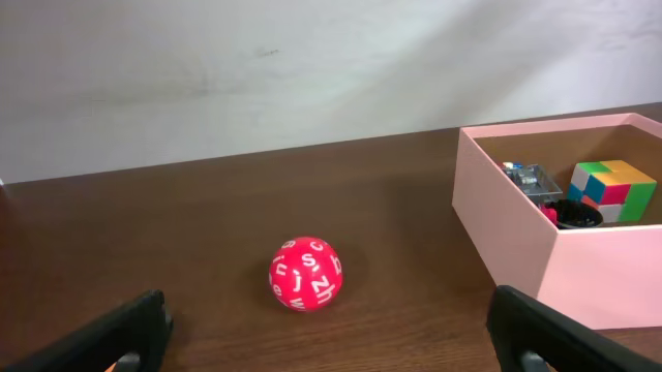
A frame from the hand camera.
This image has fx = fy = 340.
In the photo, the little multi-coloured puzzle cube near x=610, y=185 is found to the right of the gripper.
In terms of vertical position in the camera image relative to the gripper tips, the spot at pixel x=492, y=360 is further down.
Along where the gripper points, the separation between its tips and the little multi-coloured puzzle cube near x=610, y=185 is 235 millimeters.
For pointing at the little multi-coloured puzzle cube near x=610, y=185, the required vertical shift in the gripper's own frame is down.
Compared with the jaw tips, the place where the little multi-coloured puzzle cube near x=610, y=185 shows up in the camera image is higher.
